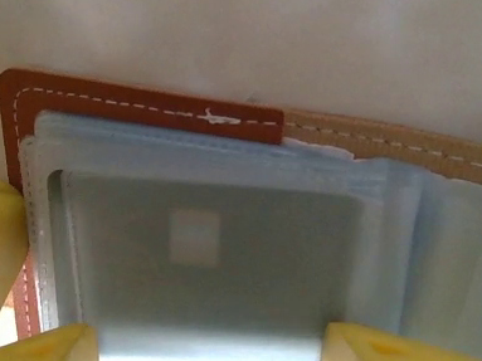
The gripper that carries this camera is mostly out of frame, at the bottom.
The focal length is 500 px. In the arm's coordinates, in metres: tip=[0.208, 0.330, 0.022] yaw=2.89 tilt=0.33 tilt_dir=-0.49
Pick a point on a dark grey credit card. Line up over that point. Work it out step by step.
Dark grey credit card: at (209, 255)
Going straight down, the gripper lands at: (221, 326)
Error right in the picture ≈ -0.002 m
Error up in the picture ≈ 0.016 m
Picture right, in the arm's axes = (cos(yaw), sin(yaw)) = (cos(2.89), sin(2.89)) = (-0.969, 0.249)
Picture up, in the arm's axes = (-sin(yaw), cos(yaw)) = (-0.249, -0.969)
Move = error right · picture right + error up · picture up = -0.002 · (-0.969, 0.249) + 0.016 · (-0.249, -0.969) = (-0.002, -0.016) m
Target = tip + move = (0.208, 0.330) + (-0.002, -0.016) = (0.206, 0.314) m
Distance to move = √((-0.002)² + (-0.016)²) = 0.016 m
Lined up already (within 0.02 m)? 0.016 < 0.02, so yes
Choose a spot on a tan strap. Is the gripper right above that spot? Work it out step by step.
Tan strap: at (461, 156)
Going straight down, the gripper lands at: (221, 326)
Error right in the picture ≈ 0.038 m
Error up in the picture ≈ 0.039 m
Picture right, in the arm's axes = (cos(yaw), sin(yaw)) = (cos(2.89), sin(2.89)) = (-0.969, 0.249)
Picture up, in the arm's axes = (-sin(yaw), cos(yaw)) = (-0.249, -0.969)
Move = error right · picture right + error up · picture up = 0.038 · (-0.969, 0.249) + 0.039 · (-0.249, -0.969) = (-0.047, -0.028) m
Target = tip + move = (0.208, 0.330) + (-0.047, -0.028) = (0.161, 0.302) m
Distance to move = √((-0.047)² + (-0.028)²) = 0.055 m
Lined up (within 0.02 m)? 0.055 ≥ 0.02, so no
